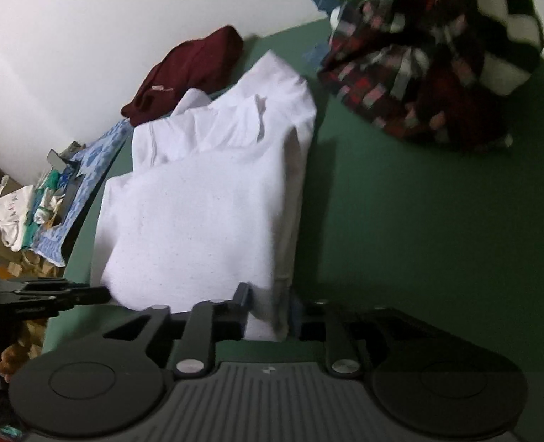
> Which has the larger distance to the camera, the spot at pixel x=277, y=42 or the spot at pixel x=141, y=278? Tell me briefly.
I'd go with the spot at pixel x=277, y=42.
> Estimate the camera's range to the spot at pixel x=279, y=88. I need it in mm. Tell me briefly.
Its depth is about 264 mm.
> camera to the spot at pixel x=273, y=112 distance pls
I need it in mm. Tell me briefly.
The depth is 254 mm.
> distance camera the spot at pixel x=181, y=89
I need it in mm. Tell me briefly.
Roughly 389 mm.
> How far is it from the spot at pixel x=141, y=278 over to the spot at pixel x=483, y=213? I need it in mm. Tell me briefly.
~264 mm
